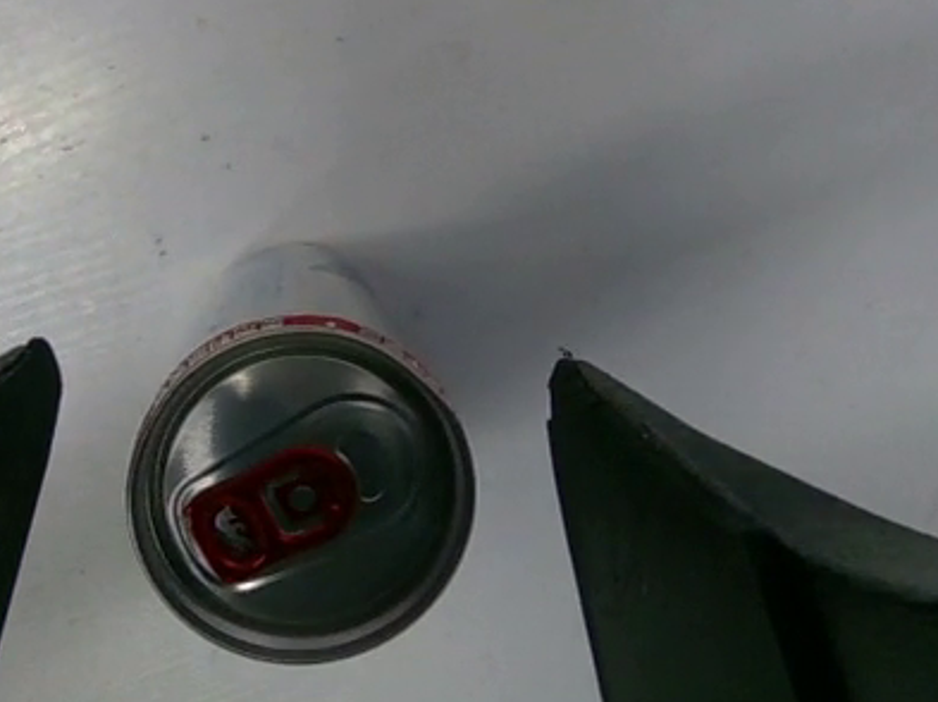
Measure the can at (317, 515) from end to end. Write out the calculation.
True size ≈ 5.2 cm
Opposite edges: (197, 347), (400, 631)
Size in the image = √((400 − 197)² + (631 − 347)²) = 349 px
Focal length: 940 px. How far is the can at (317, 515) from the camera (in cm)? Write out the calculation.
Distance = focal length × true size ÷ size in the image = 940 × 5.2 ÷ 349 = 14.0 cm
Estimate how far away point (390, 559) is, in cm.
13.9
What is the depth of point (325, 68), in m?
0.26
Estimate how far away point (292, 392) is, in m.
0.14
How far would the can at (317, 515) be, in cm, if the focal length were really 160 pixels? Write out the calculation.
Distance = focal length × true size ÷ size in the image = 160 × 5.2 ÷ 349 = 2.4 cm
